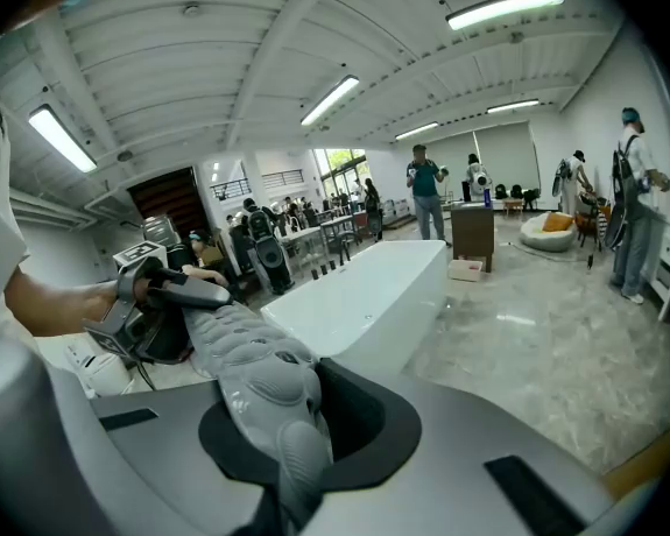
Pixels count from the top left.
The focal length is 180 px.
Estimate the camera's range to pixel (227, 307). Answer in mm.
170 millimetres.

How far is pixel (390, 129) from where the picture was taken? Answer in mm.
3969 millimetres.

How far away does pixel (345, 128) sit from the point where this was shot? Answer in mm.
3600 millimetres.

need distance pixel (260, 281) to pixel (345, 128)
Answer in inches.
158.3 inches.

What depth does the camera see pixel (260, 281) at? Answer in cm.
311.2 centimetres.

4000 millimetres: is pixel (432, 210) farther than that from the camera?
No.

